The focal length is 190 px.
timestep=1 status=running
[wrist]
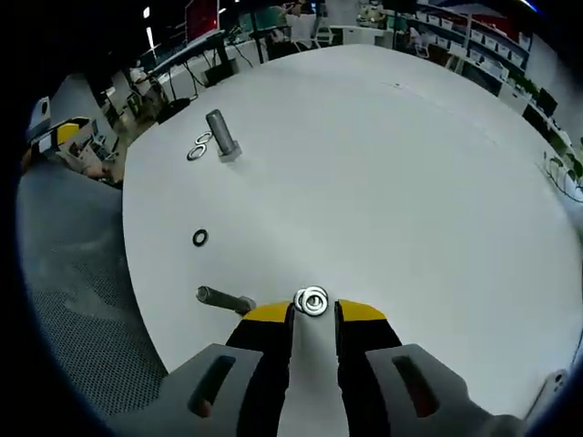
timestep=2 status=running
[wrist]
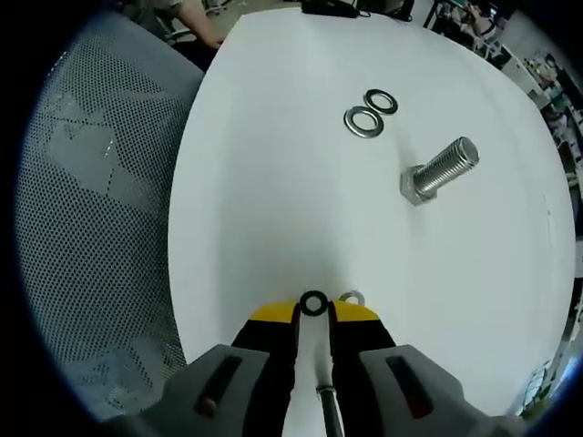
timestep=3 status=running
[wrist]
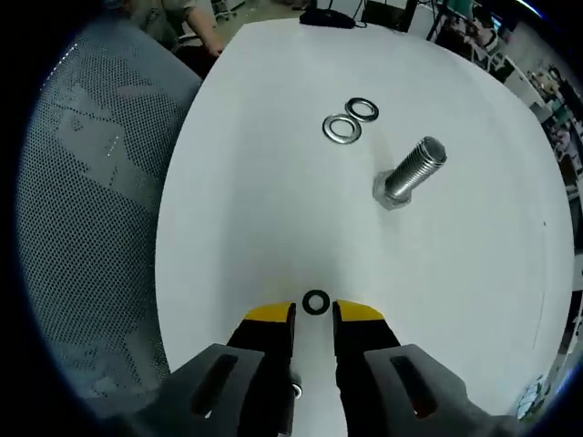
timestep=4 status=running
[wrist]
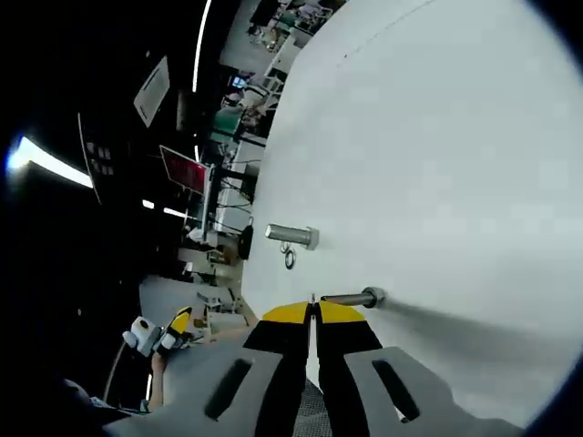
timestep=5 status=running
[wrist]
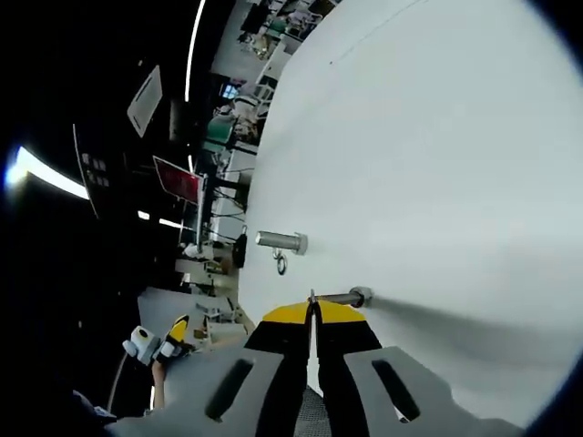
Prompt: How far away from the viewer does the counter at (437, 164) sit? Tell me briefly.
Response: Estimated at 4.8 inches.

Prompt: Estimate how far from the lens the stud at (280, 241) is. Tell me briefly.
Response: The camera is 10.1 inches from the stud at (280, 241).

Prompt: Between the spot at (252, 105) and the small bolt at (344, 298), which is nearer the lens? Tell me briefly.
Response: Looks like the small bolt at (344, 298).

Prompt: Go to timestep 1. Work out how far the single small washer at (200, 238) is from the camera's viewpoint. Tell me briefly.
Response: About 6.9 inches.

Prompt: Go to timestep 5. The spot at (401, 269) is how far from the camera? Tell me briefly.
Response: Looks like 5.4 inches.

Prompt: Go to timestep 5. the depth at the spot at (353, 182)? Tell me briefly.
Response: It's roughly 8.2 inches from the lens.

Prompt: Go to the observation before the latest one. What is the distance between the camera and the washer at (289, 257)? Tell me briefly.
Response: About 13.1 inches.

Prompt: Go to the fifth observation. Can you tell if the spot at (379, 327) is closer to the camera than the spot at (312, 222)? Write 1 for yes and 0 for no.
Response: 1

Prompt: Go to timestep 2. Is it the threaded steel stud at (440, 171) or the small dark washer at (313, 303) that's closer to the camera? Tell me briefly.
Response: That would be the threaded steel stud.

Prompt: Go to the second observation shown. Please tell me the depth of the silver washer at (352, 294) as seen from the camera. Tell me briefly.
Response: Its depth is about 5.0 inches.

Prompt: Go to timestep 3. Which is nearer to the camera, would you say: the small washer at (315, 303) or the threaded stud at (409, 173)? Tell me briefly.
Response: the threaded stud

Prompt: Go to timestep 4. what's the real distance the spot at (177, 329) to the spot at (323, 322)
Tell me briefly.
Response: About 15.7 inches, straight-line.

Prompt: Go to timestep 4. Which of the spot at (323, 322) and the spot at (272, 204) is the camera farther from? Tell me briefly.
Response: Farther: the spot at (272, 204)

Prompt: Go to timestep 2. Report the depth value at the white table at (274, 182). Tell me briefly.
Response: I'd say 5.6 inches.

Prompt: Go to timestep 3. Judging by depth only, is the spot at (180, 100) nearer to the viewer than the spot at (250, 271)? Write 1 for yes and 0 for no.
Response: 0

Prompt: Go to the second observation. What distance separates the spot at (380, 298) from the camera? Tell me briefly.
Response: Approximately 5.0 inches.

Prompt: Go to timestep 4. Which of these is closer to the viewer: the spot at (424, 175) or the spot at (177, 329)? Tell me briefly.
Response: It's the spot at (424, 175).

